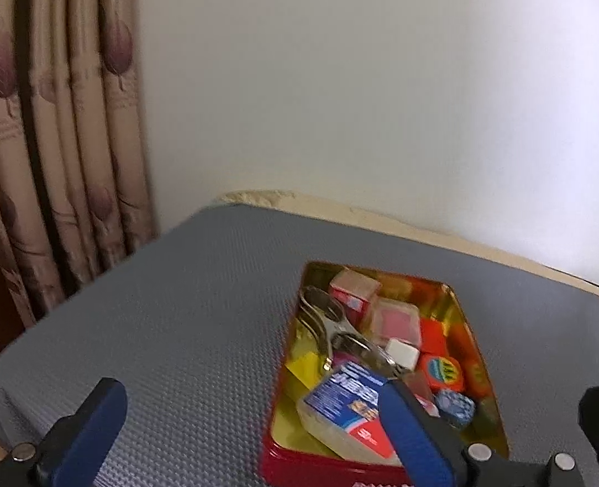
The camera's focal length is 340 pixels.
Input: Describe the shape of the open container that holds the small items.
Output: It is a shallow rectangle with rounded corners.
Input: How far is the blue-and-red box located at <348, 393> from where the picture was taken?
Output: It's about 8.6 inches away.
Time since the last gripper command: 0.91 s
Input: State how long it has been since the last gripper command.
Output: 0.91 s
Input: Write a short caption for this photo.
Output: Open tin of odds and ends on a grey surface
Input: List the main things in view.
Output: curtain, pale wall, grey textured surface, open tin, small boxes, metal tool, gripper fingers
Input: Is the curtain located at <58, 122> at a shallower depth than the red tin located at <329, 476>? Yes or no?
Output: No
